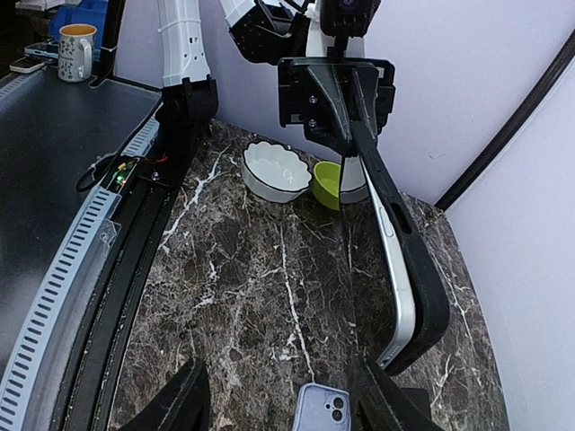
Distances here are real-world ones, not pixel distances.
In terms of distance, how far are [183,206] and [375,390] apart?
0.435 meters

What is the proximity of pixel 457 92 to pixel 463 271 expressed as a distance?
17.67 inches

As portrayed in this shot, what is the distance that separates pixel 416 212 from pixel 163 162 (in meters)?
0.621

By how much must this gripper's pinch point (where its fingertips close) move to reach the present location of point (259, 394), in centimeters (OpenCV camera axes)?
(-2.4, 16.0, 22.9)

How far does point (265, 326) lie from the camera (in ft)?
1.276

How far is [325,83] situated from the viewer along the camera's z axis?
0.204m

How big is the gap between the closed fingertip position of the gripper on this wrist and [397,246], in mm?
65

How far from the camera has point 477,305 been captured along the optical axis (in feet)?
1.991

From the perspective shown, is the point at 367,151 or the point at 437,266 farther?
the point at 437,266

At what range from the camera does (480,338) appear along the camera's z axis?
53.6 cm

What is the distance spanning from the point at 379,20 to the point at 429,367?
68.3 centimetres

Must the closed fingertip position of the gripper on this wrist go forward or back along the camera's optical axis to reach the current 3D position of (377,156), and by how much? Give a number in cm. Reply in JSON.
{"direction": "forward", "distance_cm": 6.1}

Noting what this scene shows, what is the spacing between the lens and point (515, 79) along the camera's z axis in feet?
1.906

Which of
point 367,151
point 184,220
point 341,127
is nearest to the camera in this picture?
point 367,151

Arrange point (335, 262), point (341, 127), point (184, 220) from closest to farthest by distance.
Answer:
point (341, 127) → point (184, 220) → point (335, 262)

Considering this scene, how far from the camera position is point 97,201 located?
400mm

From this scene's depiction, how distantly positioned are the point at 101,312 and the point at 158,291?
80 mm

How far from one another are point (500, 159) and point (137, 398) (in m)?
0.952

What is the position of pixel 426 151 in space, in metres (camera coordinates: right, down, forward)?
(0.402, -0.177, 0.763)

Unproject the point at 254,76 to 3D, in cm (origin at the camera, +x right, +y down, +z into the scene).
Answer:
(-5.5, -31.6, 64.9)

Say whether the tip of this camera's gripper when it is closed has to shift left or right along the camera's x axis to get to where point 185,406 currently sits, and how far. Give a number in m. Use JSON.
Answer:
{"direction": "left", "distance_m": 0.026}

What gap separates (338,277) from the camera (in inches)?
19.59

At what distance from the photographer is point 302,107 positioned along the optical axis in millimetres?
251

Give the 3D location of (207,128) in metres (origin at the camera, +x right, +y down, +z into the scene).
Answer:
(-0.150, -0.182, 0.613)

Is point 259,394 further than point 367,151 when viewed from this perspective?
Yes

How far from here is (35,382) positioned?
8.67 inches
